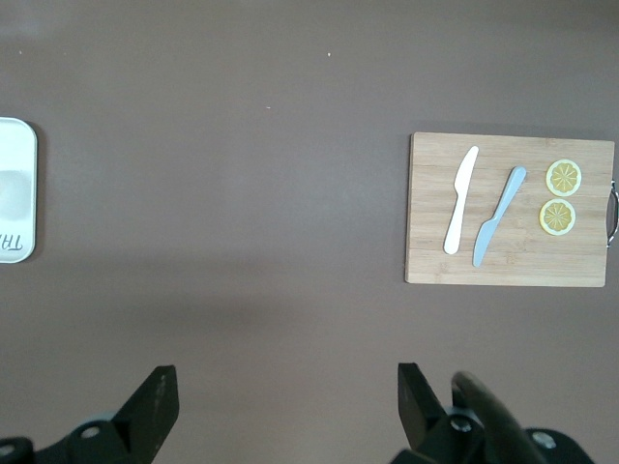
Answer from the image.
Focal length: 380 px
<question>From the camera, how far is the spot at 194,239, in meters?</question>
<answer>approximately 0.587 m</answer>
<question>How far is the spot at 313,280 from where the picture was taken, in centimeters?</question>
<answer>approximately 59.8 cm</answer>
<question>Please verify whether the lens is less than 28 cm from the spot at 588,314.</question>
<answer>nope</answer>
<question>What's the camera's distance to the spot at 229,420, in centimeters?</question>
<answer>approximately 60.3 cm</answer>
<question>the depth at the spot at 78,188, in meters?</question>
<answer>approximately 0.576 m</answer>
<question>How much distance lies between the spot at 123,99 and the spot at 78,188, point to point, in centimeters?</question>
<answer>approximately 15.5 cm</answer>
